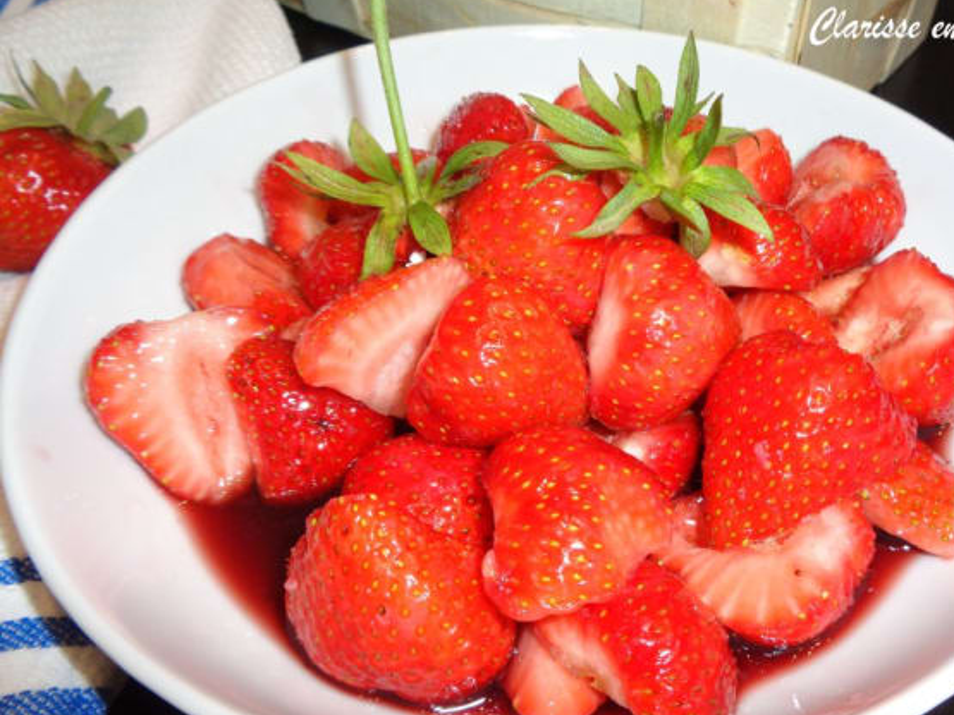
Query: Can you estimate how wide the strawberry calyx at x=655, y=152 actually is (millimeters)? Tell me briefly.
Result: Measured across, the strawberry calyx at x=655, y=152 comes to 47 millimeters.
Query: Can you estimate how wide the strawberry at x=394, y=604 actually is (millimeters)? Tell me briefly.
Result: Measured across, the strawberry at x=394, y=604 comes to 37 millimeters.
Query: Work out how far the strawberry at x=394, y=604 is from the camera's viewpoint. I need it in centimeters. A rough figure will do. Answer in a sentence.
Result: Looking through the camera, the strawberry at x=394, y=604 is about 23 centimeters away.
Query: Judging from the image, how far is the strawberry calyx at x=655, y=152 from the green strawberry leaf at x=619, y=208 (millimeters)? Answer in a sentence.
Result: Between the strawberry calyx at x=655, y=152 and the green strawberry leaf at x=619, y=208, the distance is 12 millimeters.
